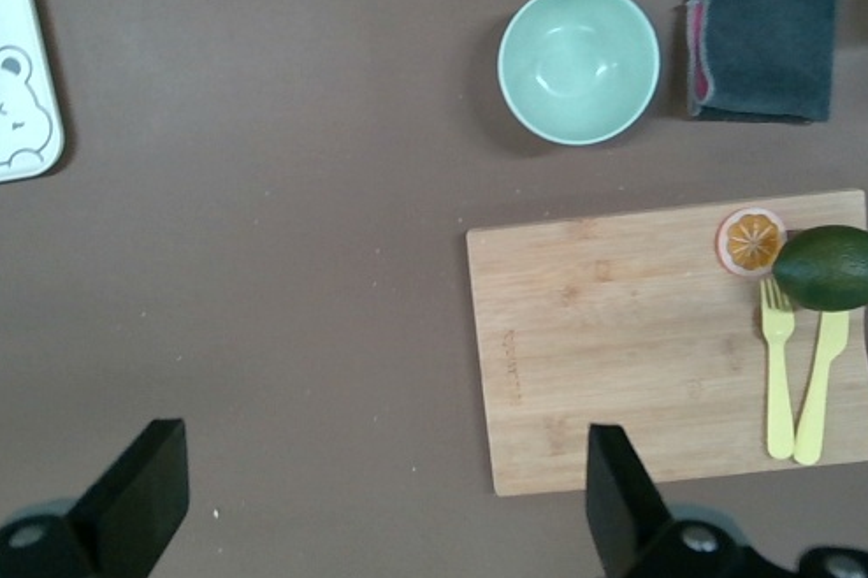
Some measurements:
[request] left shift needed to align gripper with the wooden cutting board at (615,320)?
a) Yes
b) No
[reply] b
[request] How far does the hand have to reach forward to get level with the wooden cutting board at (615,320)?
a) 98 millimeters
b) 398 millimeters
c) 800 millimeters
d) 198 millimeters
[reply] b
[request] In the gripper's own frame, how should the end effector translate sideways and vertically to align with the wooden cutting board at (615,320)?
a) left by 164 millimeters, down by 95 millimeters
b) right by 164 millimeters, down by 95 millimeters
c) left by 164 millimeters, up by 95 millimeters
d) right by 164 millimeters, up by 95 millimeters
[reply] b
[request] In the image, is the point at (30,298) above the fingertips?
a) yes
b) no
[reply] a
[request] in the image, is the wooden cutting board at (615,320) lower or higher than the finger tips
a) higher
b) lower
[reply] a
